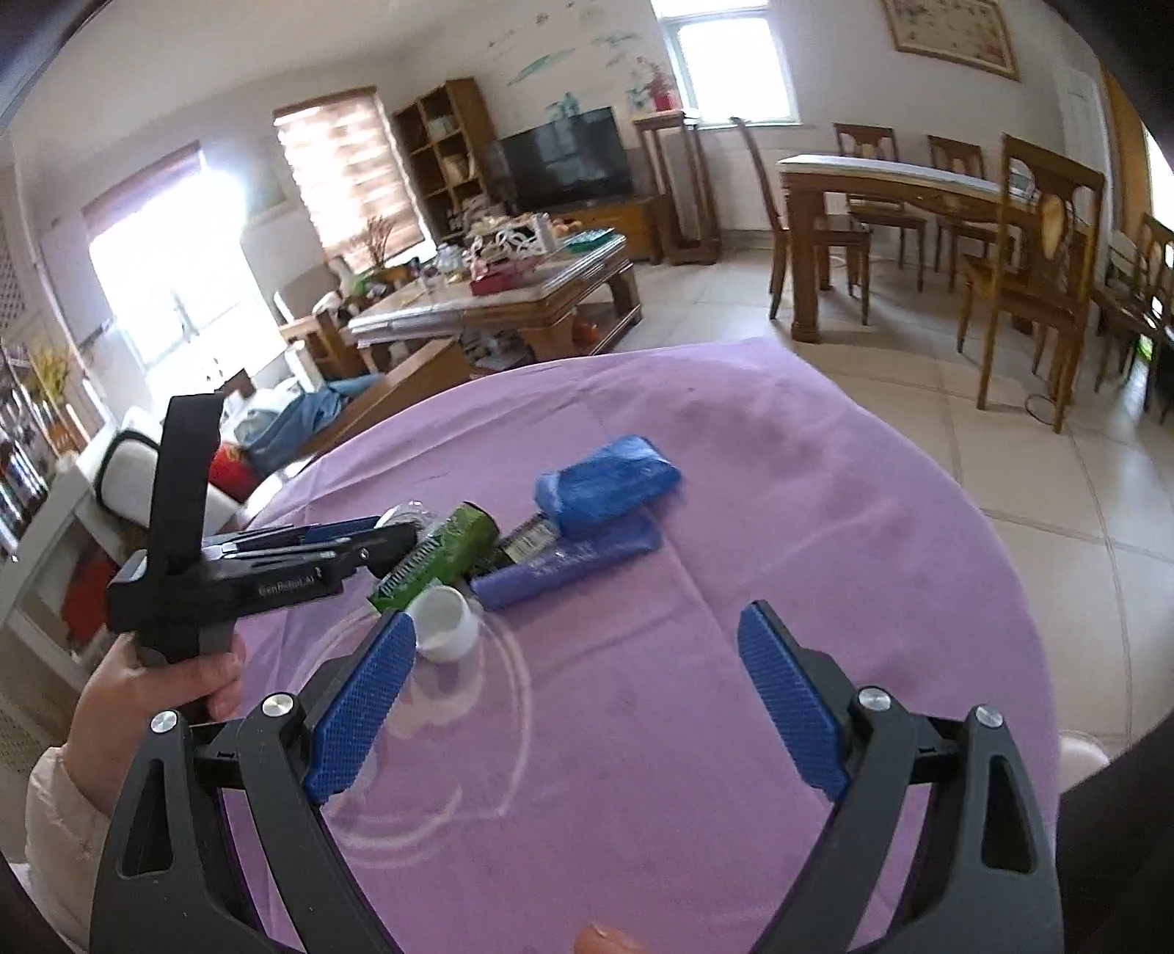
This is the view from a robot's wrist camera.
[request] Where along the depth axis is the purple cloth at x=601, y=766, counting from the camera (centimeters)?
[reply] 14.8 centimeters
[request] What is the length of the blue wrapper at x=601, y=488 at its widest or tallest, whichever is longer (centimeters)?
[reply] 7.0 centimeters
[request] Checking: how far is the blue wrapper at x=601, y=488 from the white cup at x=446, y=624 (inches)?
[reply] 4.2 inches
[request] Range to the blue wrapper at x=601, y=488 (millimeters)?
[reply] 239 millimeters
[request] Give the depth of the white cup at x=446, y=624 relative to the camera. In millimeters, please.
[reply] 214 millimeters
